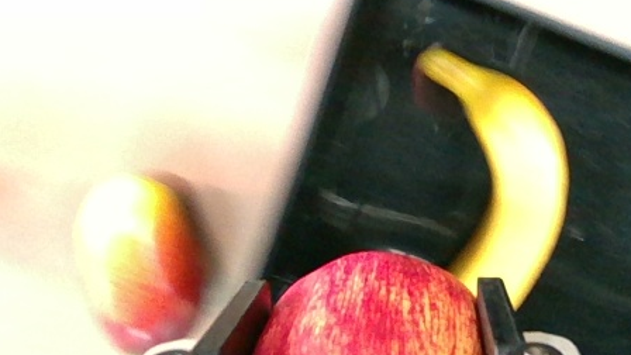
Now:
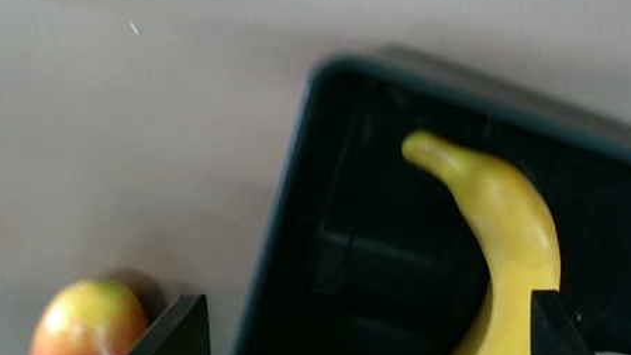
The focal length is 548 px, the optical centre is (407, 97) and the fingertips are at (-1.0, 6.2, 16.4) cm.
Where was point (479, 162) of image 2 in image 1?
[496, 81]
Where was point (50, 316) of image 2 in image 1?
[103, 204]
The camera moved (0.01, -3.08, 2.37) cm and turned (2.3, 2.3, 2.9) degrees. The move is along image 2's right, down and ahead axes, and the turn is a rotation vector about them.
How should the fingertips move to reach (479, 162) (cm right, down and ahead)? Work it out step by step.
In image 1: (496, 81)
Lens distortion: small
Without the rotation = (496, 81) rotated by (-2.3, -2.3, -2.9) degrees = (473, 99)
Disparity in y = 99 - 162 = -63 px
Pixels from centre = 99 - 97 = 2 px
Depth = (focal length · move down - pixels from centre · move ahead) / disparity = (548 · (-3.08) - 2 · 2.37) / (-63) = (-1687.84 - 4.74) / (-63) = -1692.58 / (-63) = 26.9 cm
Right of the camera = (x - centre x) · depth / focal length = (479 - 407) · 26.9 / 548 = 3.5 cm
Down from the camera = (y - centre y) · depth / focal length = (162 - 97) · 26.9 / 548 = 3.2 cm
From the fingertips = (right, down, depth) - fingertips = (3.5, 3.2, 26.9) - (-1.0, 6.2, 16.4) = (4.5, -3.0, 10.5) cm
Is that point where the fingertips would close? no
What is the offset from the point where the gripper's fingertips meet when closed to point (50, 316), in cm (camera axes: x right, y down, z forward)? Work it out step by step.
In image 1: (103, 204)
Lens distortion: small
Without the rotation = (103, 204) rotated by (-2.3, -2.3, -2.9) degrees = (77, 246)
Disparity in y = 246 - 316 = -70 px
Pixels from centre = 246 - 97 = 149 px
Depth = (focal length · move down - pixels from centre · move ahead) / disparity = (548 · (-3.08) - 149 · 2.37) / (-70) = (-1687.84 - 353.13) / (-70) = -2040.97 / (-70) = 29.2 cm
Right of the camera ≈ -19.3 cm
Down from the camera ≈ 11.8 cm
From the fingertips = (right, down, depth) - fingertips = (-19.3, 11.8, 29.2) - (-1.0, 6.2, 16.4) = (-18.3, 5.6, 12.8) cm
Is that point where the fingertips would close? no
